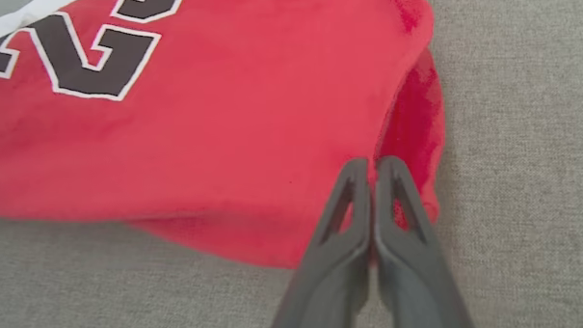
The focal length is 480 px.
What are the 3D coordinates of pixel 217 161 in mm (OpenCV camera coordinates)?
(-29, -1, 197)

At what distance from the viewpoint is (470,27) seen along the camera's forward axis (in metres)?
0.230

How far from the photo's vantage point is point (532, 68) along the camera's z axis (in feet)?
0.656

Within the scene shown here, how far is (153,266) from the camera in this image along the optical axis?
8.13 inches

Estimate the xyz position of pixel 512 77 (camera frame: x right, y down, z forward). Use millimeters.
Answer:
(100, -40, 200)

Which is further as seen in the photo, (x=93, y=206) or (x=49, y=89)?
(x=49, y=89)

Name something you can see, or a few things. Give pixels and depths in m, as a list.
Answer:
- garment [206,84]: 0.229 m

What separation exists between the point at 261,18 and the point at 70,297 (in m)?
0.153

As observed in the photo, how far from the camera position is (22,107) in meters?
0.235

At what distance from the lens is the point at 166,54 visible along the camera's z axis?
0.243 meters

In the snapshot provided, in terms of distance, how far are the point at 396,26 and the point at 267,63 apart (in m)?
0.064

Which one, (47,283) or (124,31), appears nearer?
(47,283)

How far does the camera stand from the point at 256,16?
0.249 metres

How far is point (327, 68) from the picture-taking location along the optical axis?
21.5cm

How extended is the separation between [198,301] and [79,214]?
5.8 cm

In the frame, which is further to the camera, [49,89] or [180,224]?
[49,89]

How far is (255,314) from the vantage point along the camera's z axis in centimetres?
17.8

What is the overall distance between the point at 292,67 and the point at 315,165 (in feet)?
0.202
